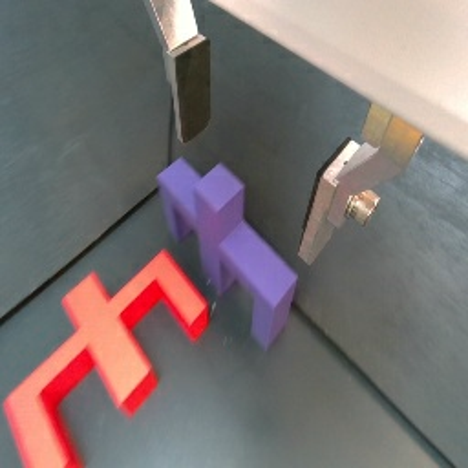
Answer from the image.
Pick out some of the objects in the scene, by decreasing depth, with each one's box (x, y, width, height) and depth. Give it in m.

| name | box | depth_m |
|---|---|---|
| red trident-shaped block | [4, 250, 204, 218] | 0.248 |
| purple trident-shaped block | [157, 159, 141, 190] | 0.227 |

